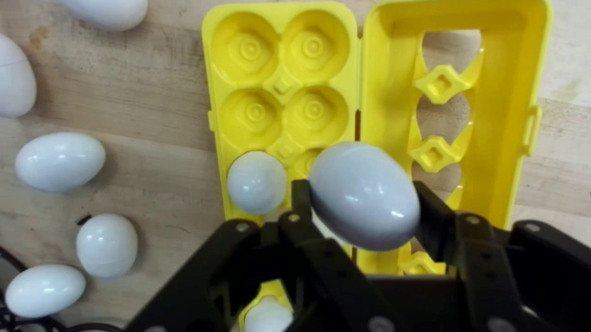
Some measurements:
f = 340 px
How broad is the white egg @ (355, 184) (cm)? Answer: 5.5
How far does the camera sit from the white egg @ (355, 184) (cm)? Answer: 14.4
Tell me the distance from the camera to the holder @ (282, 86). Measure in cm. Answer: 23.3
